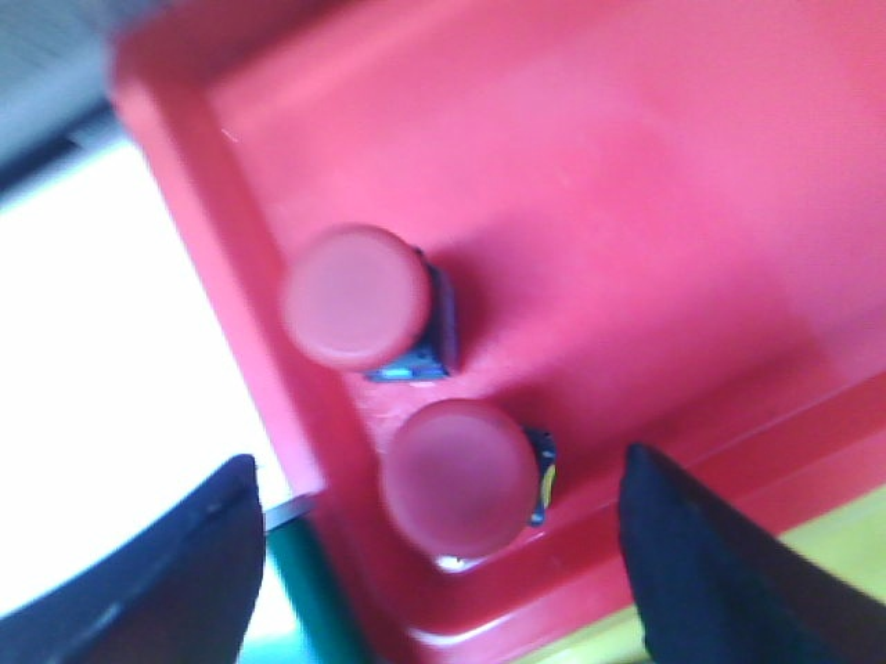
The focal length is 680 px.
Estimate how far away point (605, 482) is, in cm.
22.8
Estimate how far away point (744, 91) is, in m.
0.235
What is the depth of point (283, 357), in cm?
23.0
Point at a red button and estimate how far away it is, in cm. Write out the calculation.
Pixel: (460, 473)
Opposite edges: (381, 479), (537, 479)
Span in the image = 537 − 381 = 156 px
Real span ≈ 3.8 cm
Depth = focal length × real span ÷ span in the image = 680 × 3.8 ÷ 156 = 16.6 cm
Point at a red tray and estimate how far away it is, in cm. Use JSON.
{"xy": [641, 186], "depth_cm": 23.8}
